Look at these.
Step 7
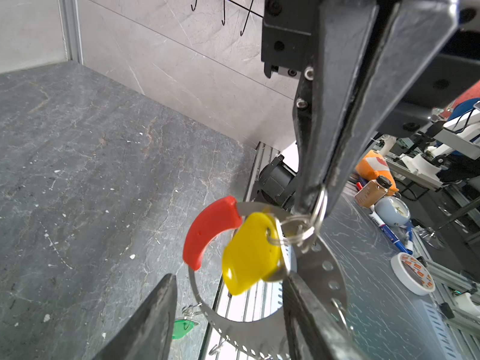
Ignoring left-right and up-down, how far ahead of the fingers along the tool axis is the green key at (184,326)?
10.4cm
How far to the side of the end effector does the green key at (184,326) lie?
left 6.4cm
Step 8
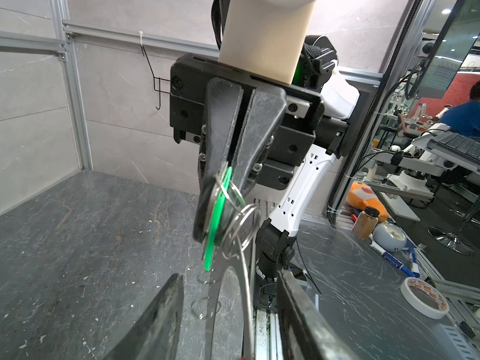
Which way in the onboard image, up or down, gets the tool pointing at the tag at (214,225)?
up
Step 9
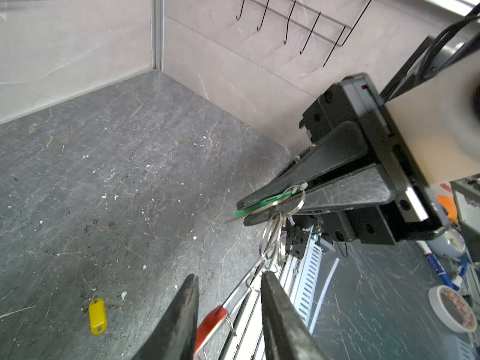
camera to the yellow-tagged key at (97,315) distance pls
33.2cm
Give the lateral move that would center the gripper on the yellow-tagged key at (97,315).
left 21.6cm
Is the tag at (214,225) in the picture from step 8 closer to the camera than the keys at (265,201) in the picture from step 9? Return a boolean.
true
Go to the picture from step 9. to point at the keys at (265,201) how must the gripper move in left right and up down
right 2.1cm / up 2.3cm
